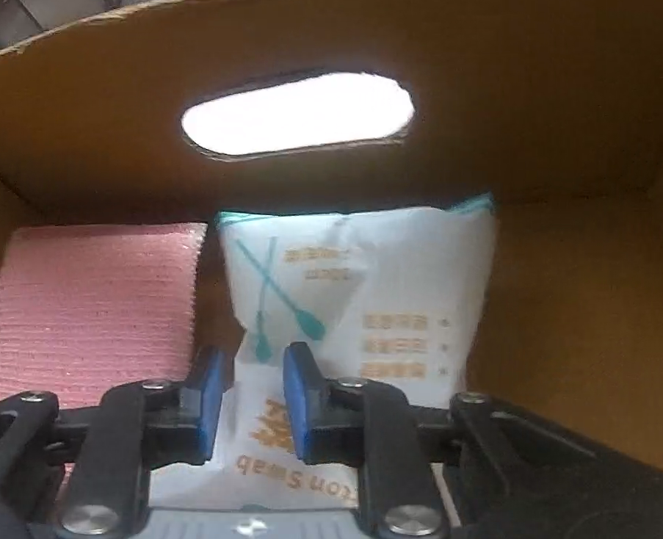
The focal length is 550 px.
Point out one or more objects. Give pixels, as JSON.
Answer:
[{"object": "white cotton swab pack", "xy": [376, 282]}, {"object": "cardboard box", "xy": [523, 25]}, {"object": "pink cloth", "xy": [97, 319]}]

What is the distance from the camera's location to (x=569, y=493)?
0.213 ft

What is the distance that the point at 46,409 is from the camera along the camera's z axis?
0.258 feet

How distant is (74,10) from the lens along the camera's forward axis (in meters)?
1.12

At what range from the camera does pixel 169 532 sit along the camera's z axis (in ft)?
0.19

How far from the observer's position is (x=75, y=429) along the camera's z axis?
0.260ft

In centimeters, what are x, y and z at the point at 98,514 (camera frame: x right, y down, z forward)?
(-2.8, 3.1, 5.8)

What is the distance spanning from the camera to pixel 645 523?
0.06 m

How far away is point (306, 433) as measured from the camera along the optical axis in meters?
0.10

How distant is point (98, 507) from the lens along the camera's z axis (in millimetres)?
59
